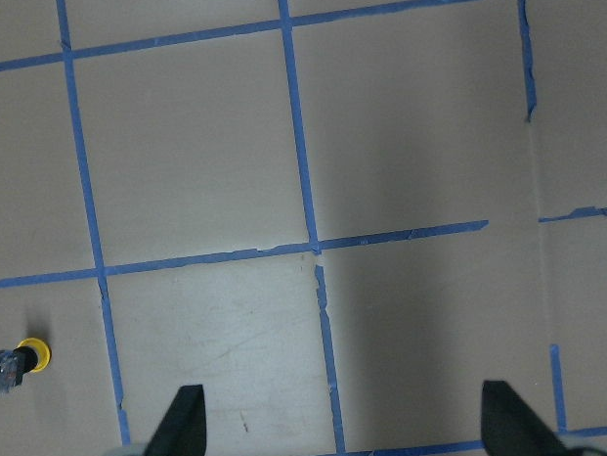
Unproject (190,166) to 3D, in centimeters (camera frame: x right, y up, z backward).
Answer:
(-12.4, 6.7, -49.5)

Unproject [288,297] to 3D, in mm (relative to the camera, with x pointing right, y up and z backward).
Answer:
(-16, -77, -500)

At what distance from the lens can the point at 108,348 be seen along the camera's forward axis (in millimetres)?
515

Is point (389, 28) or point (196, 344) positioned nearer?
point (389, 28)

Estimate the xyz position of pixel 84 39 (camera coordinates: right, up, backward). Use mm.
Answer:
(-238, 204, -492)

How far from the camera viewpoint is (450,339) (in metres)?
0.494

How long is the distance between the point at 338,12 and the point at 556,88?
24.0 cm

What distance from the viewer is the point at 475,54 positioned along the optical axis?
18.57 inches

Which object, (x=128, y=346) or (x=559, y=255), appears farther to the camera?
(x=128, y=346)

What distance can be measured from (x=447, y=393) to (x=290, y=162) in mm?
306

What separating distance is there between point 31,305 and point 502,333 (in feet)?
1.730

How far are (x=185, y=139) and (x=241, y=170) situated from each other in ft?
0.231

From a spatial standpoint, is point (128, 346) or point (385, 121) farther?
point (128, 346)

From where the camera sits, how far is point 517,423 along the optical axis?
0.120 meters

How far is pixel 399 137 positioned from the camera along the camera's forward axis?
0.482m

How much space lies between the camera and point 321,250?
0.494 metres

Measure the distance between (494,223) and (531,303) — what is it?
0.096m

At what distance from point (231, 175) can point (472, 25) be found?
29.7 centimetres

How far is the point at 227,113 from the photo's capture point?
19.26 inches

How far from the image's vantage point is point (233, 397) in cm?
51.1

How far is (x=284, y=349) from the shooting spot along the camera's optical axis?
1.654 ft
